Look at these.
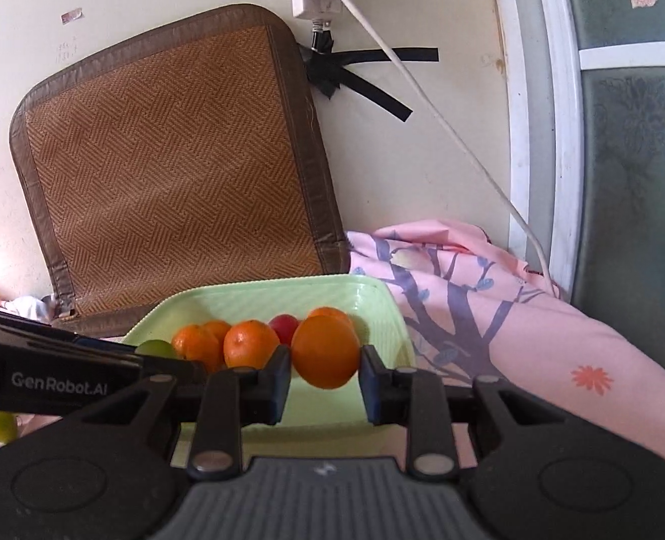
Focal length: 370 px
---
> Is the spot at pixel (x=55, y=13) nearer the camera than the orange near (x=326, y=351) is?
nope
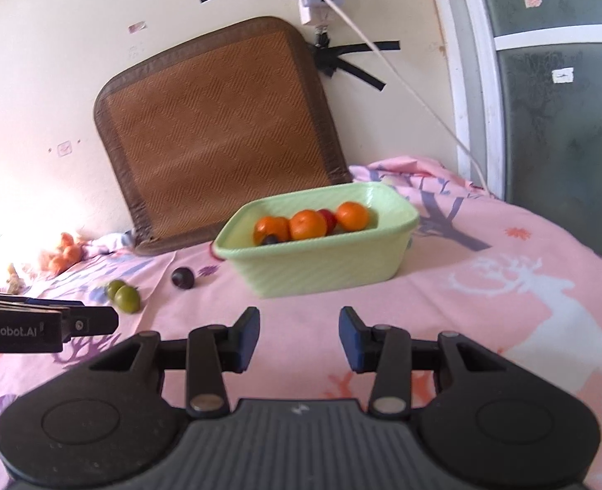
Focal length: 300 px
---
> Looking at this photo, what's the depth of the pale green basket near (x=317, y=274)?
about 238 mm
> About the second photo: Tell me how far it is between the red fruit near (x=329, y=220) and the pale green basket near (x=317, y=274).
about 113 mm
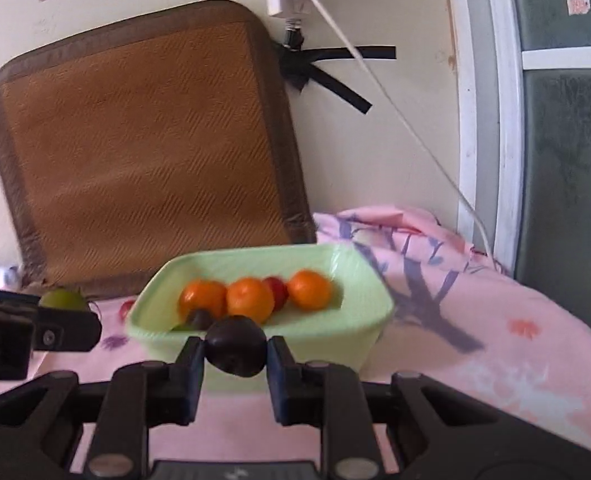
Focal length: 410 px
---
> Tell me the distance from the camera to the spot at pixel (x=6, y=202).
about 446 mm
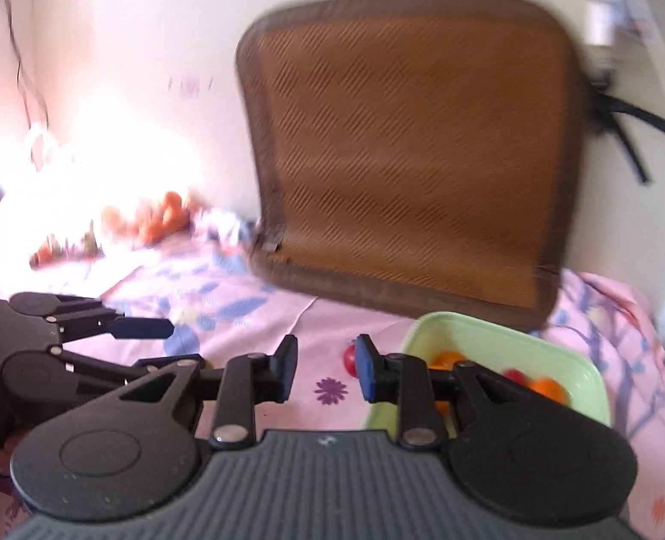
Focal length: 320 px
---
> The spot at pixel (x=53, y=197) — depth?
about 360 mm
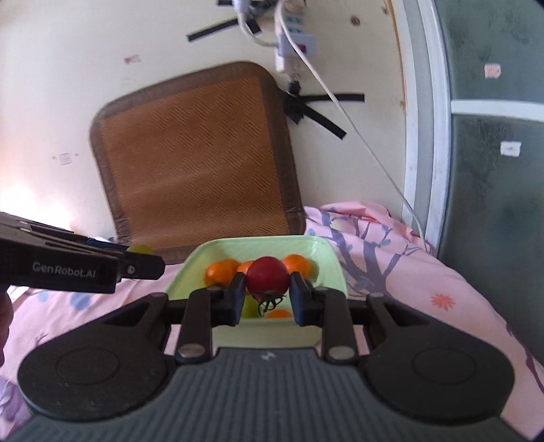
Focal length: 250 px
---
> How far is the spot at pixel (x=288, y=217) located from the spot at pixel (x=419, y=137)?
about 310 mm
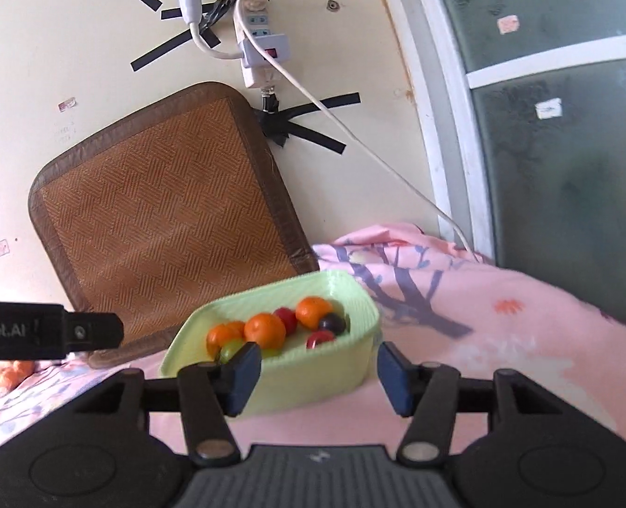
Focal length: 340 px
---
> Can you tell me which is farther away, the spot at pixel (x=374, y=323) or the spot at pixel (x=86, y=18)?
the spot at pixel (x=86, y=18)
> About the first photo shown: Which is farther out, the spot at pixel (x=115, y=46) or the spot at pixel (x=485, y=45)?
the spot at pixel (x=485, y=45)
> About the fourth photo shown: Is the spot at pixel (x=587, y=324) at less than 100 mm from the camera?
nope
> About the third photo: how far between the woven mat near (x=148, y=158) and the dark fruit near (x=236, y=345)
about 391 mm
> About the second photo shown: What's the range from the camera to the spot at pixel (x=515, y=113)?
about 370 mm
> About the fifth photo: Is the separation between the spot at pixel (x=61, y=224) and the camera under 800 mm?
yep
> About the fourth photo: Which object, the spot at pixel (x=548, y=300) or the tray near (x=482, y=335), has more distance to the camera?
the spot at pixel (x=548, y=300)
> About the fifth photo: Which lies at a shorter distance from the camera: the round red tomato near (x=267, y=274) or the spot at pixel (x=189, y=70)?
the round red tomato near (x=267, y=274)
